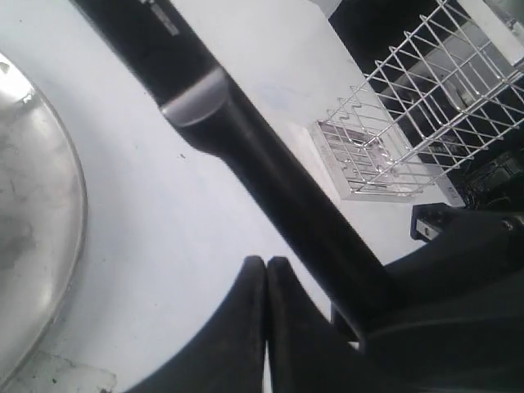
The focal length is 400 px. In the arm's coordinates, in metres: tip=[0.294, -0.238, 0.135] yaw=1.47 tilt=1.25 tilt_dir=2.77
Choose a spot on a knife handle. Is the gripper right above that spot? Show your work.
Knife handle: at (278, 196)
Going straight down, the gripper lands at: (266, 285)
Offset right in the picture: about -0.017 m (measured parallel to the ground, though from here the point appears right of the landing spot)
Offset up in the picture: about 0.008 m
Picture right, in the arm's axes = (cos(yaw), sin(yaw)) = (cos(1.47), sin(1.47)) = (0.101, 0.995)
Picture up, in the arm's axes = (-sin(yaw), cos(yaw)) = (-0.995, 0.101)
Move = offset right * picture right + offset up * picture up = -0.017 * (0.101, 0.995) + 0.008 * (-0.995, 0.101) = (-0.010, -0.016) m
New position = tip + move = (0.294, -0.238) + (-0.010, -0.016) = (0.284, -0.254) m
Distance to move = sqrt((-0.010)^2 + (-0.016)^2) = 0.019 m
Lined up (within 0.02 m)? 0.019 < 0.02, so yes
